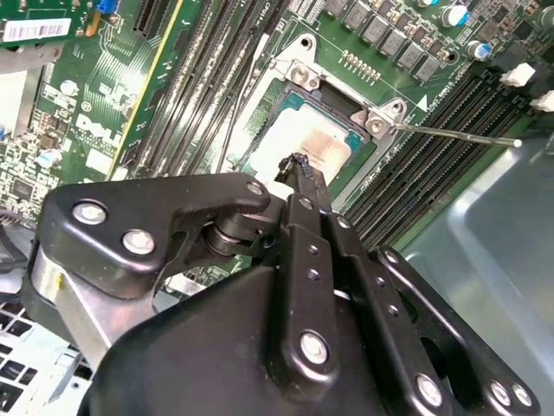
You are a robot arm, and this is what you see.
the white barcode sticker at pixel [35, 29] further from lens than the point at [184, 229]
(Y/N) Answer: Y
